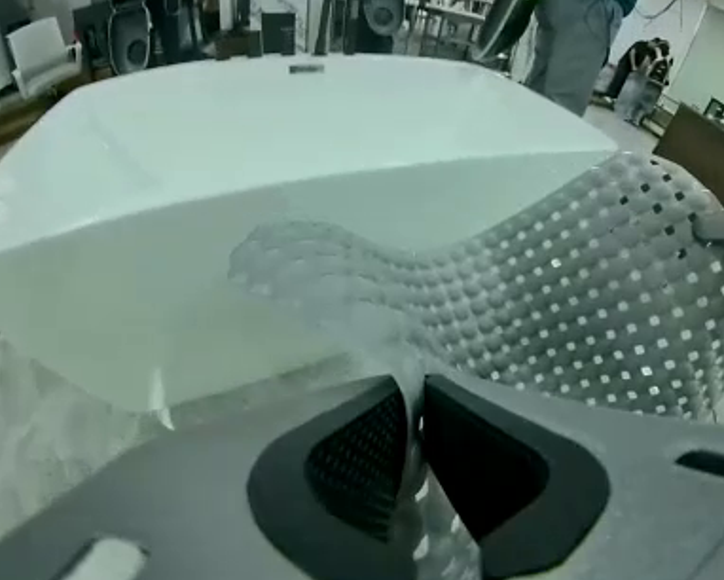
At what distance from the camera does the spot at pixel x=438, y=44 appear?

2.38 metres.

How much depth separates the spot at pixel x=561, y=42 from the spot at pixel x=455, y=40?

1.82 metres.

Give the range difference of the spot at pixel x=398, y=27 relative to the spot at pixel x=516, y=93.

0.89 metres.

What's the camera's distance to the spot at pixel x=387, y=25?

1.56 metres.

